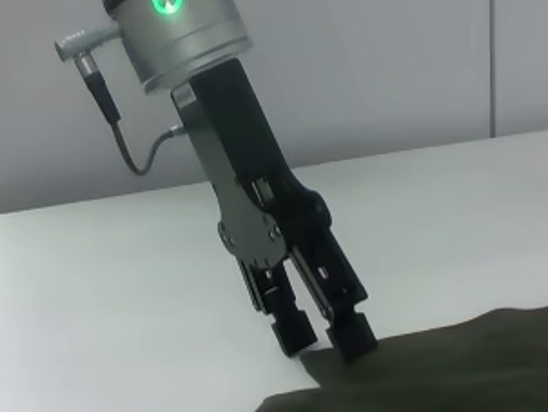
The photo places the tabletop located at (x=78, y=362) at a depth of 59 cm.
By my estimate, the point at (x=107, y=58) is 81 cm from the camera.
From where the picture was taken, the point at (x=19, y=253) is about 73 cm away.
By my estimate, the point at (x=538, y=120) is 86 cm from the camera.
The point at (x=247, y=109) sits 52 cm from the camera.
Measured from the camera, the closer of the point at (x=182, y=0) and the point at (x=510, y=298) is the point at (x=182, y=0).
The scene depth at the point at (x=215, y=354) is 58 cm.
